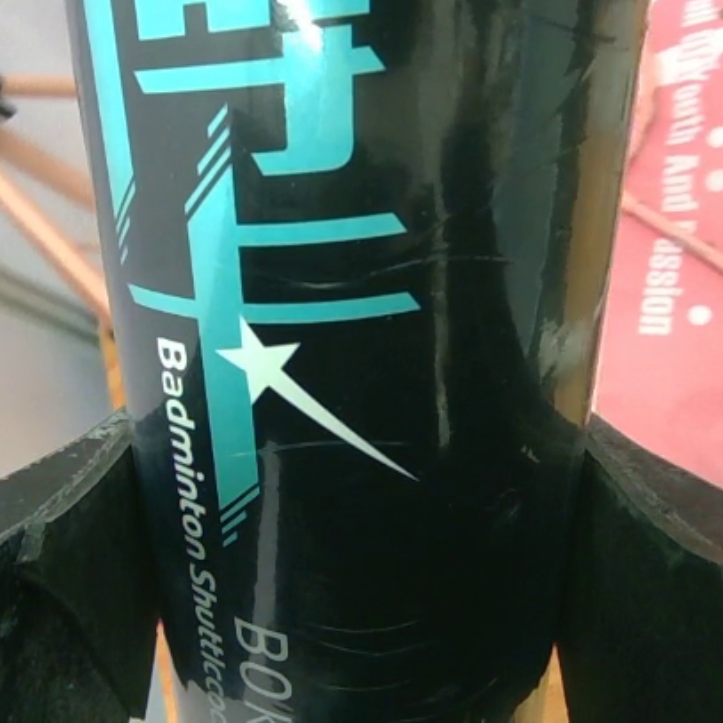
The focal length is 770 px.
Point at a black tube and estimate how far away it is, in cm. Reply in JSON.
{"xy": [357, 100], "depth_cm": 6.5}
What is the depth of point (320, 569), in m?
0.084
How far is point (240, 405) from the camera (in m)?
0.078
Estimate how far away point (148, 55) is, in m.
0.068
